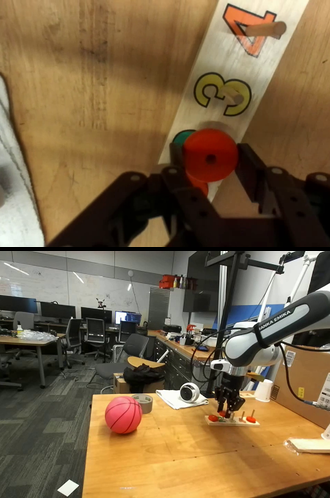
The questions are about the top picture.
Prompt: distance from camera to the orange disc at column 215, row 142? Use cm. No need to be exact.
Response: around 16 cm

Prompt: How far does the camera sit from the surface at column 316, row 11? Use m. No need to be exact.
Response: around 0.17 m

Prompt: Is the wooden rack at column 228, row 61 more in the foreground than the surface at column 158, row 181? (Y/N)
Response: N

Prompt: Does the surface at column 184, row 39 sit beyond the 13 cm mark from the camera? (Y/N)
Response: Y

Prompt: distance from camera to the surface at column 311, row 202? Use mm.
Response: around 115 mm

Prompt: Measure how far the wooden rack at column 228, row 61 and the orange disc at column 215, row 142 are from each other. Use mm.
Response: around 59 mm

